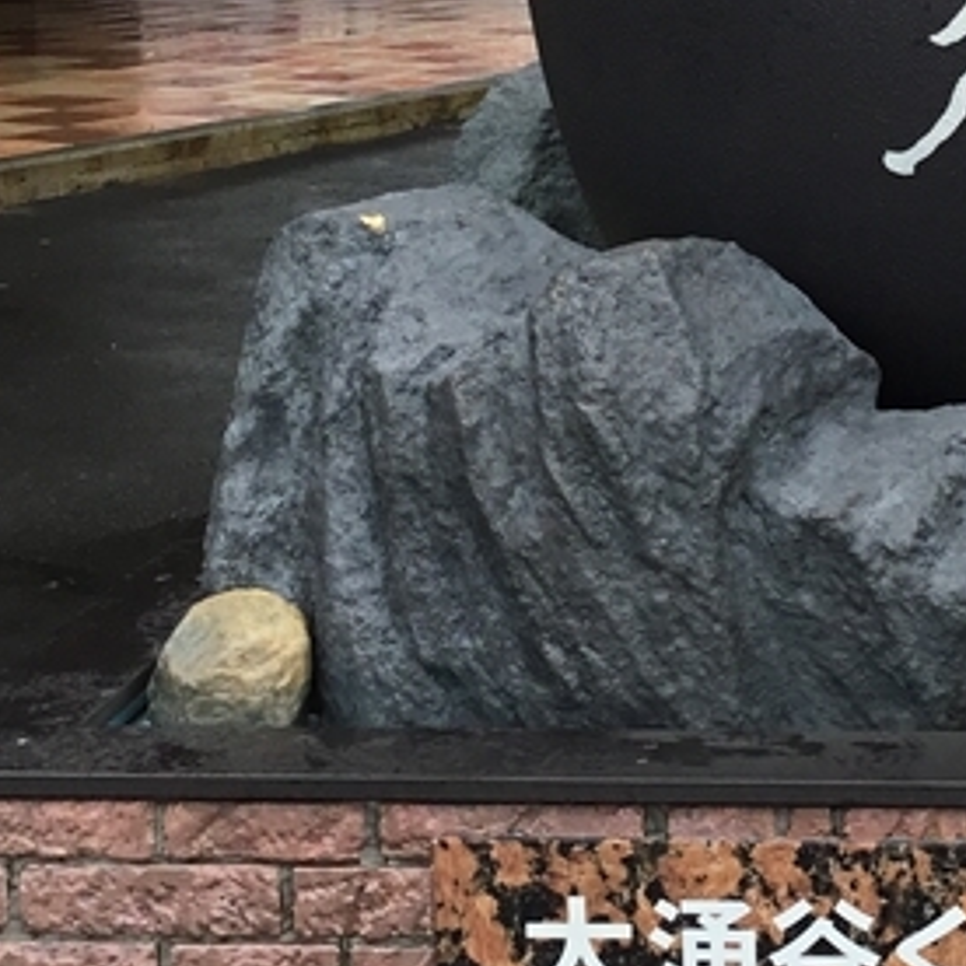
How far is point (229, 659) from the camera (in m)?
2.765
